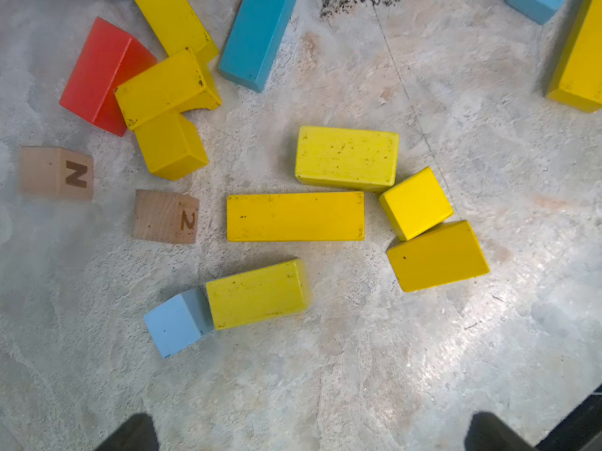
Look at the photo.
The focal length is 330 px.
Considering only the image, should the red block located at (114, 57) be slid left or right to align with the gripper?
right

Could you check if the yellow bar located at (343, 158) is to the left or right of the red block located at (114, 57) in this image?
right

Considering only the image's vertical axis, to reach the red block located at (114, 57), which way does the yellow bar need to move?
up

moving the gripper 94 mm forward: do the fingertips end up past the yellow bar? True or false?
false

